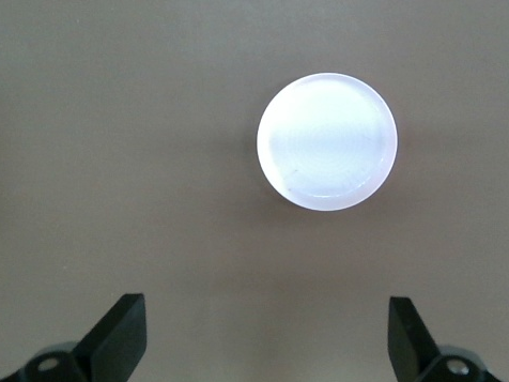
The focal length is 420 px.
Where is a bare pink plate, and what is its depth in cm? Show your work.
Location: (326, 142)
Endpoints: (257, 142), (397, 142)
Size in pixels = 397 - 257 = 140 px
True size: about 18.7 cm
Depth = focal length * true size / size in pixels = 420 * 18.7 / 140 = 56.1 cm
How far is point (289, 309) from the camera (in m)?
0.62
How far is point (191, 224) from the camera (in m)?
0.59
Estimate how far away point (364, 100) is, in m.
0.55
